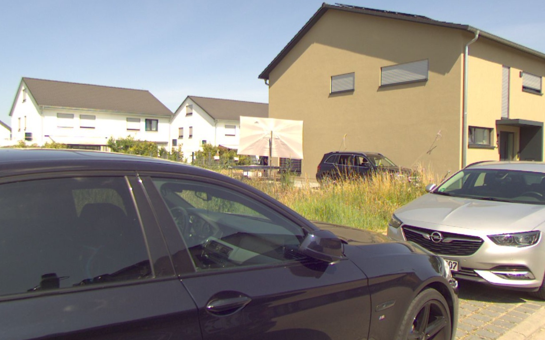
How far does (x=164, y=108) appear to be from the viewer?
49096mm

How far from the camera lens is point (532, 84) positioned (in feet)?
70.1

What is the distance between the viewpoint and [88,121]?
42528 mm

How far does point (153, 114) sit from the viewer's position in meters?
46.8

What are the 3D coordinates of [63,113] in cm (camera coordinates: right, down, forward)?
(-2017, -526, 4096)

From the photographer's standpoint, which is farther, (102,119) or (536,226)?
(102,119)

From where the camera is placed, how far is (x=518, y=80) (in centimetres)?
2038

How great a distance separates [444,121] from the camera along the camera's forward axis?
58.5 ft

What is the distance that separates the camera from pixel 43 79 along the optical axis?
45.3 metres

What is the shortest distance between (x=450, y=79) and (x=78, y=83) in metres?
41.8

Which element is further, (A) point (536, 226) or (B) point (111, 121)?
(B) point (111, 121)

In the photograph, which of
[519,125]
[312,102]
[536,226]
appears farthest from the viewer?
[312,102]

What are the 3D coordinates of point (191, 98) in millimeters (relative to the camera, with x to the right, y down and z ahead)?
(-10600, -9016, 56269)

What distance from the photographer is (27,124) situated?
42686 mm

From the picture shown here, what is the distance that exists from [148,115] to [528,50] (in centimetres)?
3620

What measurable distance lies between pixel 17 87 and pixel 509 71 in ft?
150

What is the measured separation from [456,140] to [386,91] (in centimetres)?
386

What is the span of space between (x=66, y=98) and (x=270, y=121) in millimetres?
28810

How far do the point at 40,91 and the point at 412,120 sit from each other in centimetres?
3757

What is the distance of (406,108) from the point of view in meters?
19.0

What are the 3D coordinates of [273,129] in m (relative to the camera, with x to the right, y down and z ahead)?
(0.01, -1.94, 21.78)

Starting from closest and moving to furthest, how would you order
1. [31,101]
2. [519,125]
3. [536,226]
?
[536,226] < [519,125] < [31,101]

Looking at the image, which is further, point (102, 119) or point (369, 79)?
point (102, 119)
